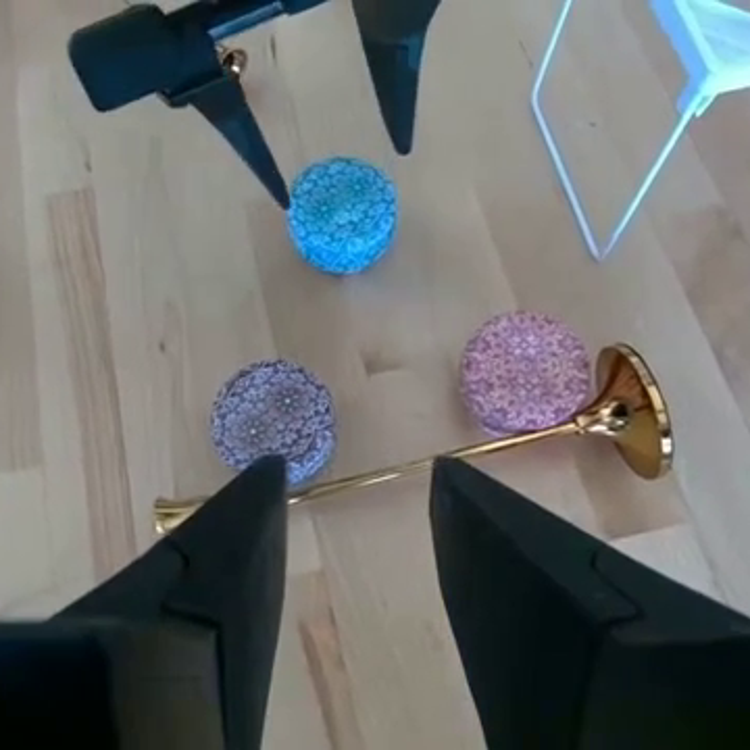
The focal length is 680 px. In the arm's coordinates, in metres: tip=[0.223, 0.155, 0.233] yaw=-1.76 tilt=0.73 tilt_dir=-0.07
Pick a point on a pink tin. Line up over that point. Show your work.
Pink tin: at (528, 373)
Where the gripper would land: (378, 586)
Error right in the image ≈ 0.077 m
Error up in the image ≈ 0.098 m
Image right, in the arm's axes = (cos(yaw), sin(yaw)) = (cos(-1.76), sin(-1.76)) = (-0.188, -0.982)
Image up, in the arm's axes = (-sin(yaw), cos(yaw)) = (0.982, -0.188)
Move = error right · image right + error up · image up = 0.077 · (-0.188, -0.982) + 0.098 · (0.982, -0.188) = (0.082, -0.094) m
Target = tip + move = (0.223, 0.155) + (0.082, -0.094) = (0.305, 0.061) m
Length of the move = √(0.082² + (-0.094)²) = 0.125 m
Lined up before the move (within 0.02 m)? 0.125 ≥ 0.02, so no
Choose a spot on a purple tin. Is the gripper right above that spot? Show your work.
Purple tin: at (273, 413)
Where the gripper would land: (378, 586)
Error right in the image ≈ -0.049 m
Error up in the image ≈ 0.081 m
Image right, in the arm's axes = (cos(yaw), sin(yaw)) = (cos(-1.76), sin(-1.76)) = (-0.188, -0.982)
Image up, in the arm's axes = (-sin(yaw), cos(yaw)) = (0.982, -0.188)
Move = error right · image right + error up · image up = -0.049 · (-0.188, -0.982) + 0.081 · (0.982, -0.188) = (0.089, 0.033) m
Target = tip + move = (0.223, 0.155) + (0.089, 0.033) = (0.312, 0.188) m
Length of the move = √(0.089² + 0.033²) = 0.095 m
Lined up (within 0.02 m)? 0.095 ≥ 0.02, so no
